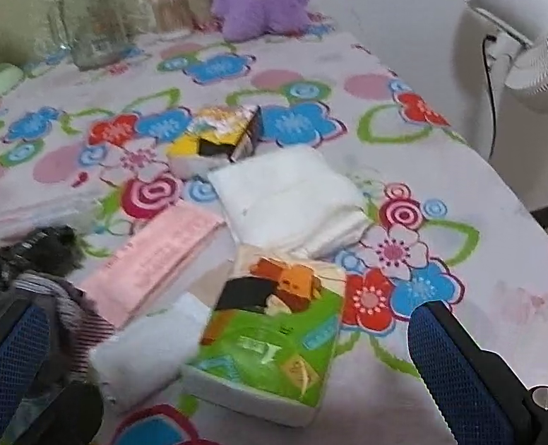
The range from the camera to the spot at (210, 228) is 0.254 m.
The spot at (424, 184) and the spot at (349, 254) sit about 0.082 m from each other.
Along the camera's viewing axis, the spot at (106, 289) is 0.222 m out.
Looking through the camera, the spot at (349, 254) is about 0.236 m away.
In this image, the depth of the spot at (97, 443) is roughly 0.160 m.
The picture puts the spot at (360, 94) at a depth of 0.385 m.
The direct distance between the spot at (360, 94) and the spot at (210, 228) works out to 0.214 m.
